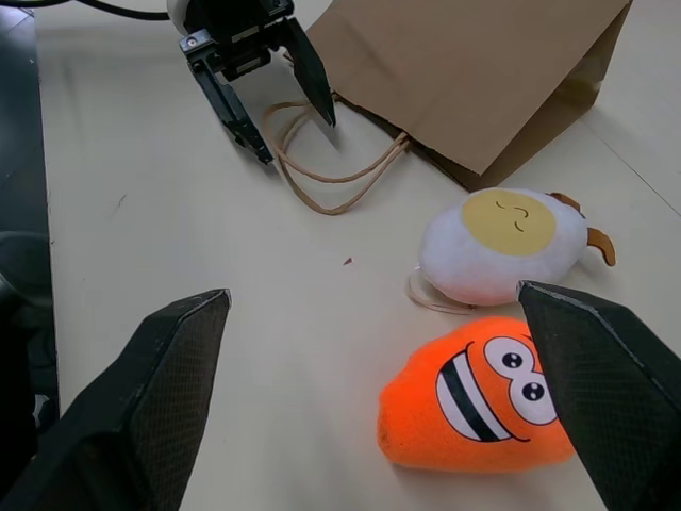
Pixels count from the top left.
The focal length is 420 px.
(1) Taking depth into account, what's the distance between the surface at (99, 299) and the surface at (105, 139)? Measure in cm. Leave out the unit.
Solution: 12.4
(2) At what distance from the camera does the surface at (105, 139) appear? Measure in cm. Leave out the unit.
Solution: 29.5
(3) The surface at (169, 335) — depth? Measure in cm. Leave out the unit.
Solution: 7.1
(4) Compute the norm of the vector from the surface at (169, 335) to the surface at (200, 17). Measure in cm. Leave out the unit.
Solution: 25.8
